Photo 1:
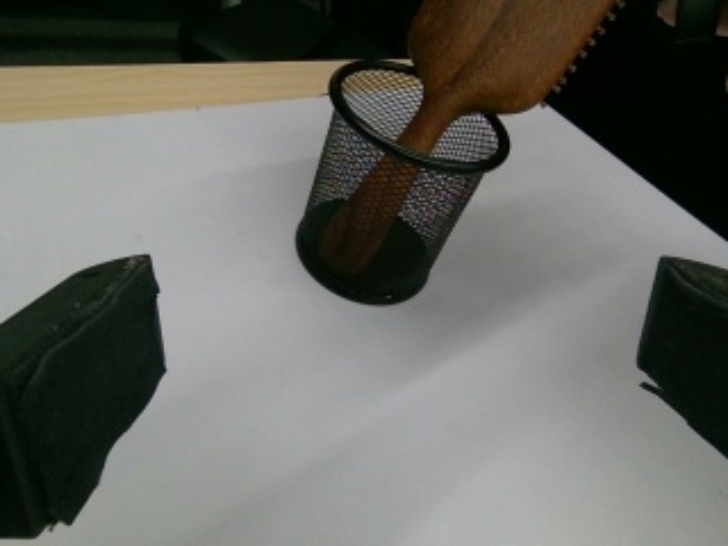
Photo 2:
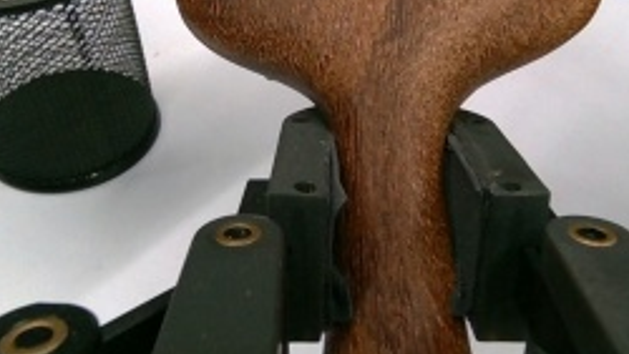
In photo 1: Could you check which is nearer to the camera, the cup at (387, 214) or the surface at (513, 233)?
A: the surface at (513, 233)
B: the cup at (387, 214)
B
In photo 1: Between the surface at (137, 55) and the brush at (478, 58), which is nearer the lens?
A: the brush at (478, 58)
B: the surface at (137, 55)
A
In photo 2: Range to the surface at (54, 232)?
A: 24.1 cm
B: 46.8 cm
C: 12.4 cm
A
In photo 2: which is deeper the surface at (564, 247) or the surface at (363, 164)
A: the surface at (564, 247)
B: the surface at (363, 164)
B
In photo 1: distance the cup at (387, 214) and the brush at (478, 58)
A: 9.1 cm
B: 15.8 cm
A
